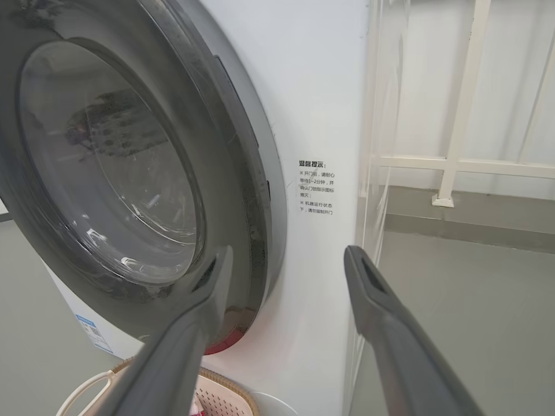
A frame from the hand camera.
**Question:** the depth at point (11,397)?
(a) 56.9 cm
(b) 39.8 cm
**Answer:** a

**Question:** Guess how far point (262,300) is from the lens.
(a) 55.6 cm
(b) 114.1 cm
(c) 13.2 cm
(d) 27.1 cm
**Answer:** d

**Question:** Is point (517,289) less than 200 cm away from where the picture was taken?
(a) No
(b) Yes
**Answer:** b

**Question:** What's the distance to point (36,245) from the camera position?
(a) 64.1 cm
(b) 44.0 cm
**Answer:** b

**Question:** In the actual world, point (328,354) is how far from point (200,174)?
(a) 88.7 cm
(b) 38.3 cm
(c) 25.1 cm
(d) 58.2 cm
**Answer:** c

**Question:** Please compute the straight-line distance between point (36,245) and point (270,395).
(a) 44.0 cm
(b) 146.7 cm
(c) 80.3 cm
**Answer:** a

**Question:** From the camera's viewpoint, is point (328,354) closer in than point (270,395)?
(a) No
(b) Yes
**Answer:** b

